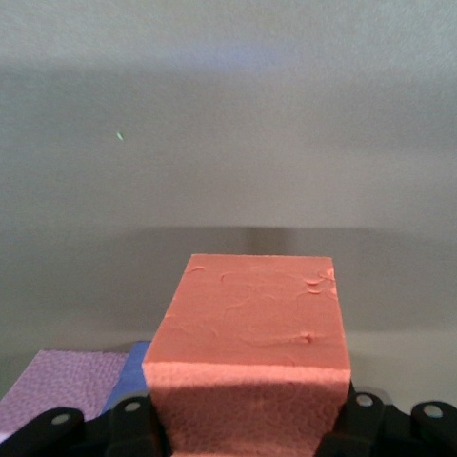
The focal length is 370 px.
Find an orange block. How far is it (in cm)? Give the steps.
Pixel: (248, 367)
Edge pixels: (146, 355), (347, 355)
Size in pixels = 347 − 146 = 201 px
True size ≈ 5.6 cm
Depth = focal length × true size / size in pixels = 370 × 5.6 / 201 = 10.3 cm
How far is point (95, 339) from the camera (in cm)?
23.7
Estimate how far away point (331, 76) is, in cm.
17.0
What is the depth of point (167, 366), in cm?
10.0
